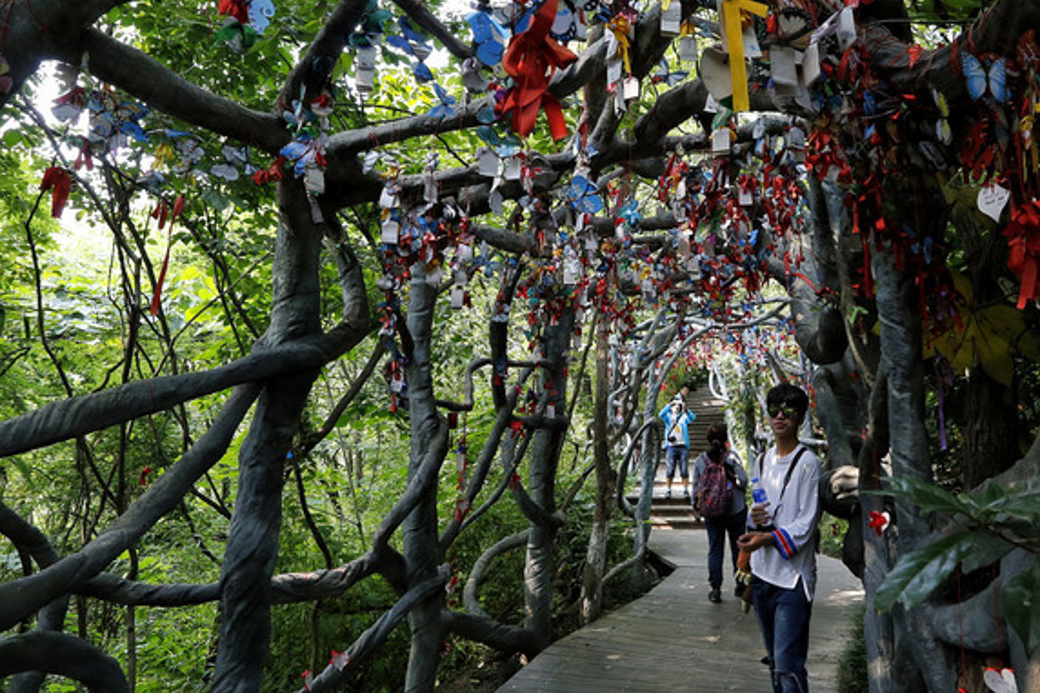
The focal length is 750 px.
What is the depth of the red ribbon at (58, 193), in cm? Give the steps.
Endpoints: (68, 169), (51, 216)
Physical span ≈ 17.0 cm
Apparent span = sqrt((68 - 51)^2 + (216 - 169)^2) = 50 px
Depth = focal length * physical span / apparent span = 750 * 17.0 / 50 = 255.0 cm
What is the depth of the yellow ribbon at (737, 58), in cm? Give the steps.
Endpoints: (743, 0), (743, 112)
Physical span ≈ 22.4 cm
Apparent span = 112 - 0 = 112 px
Depth = focal length * physical span / apparent span = 750 * 22.4 / 112 = 150.0 cm
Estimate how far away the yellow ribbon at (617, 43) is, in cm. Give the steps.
Endpoints: (618, 15), (618, 80)
Physical span ≈ 16.8 cm
Apparent span = 80 - 15 = 65 px
Depth = focal length * physical span / apparent span = 750 * 16.8 / 65 = 193.8 cm
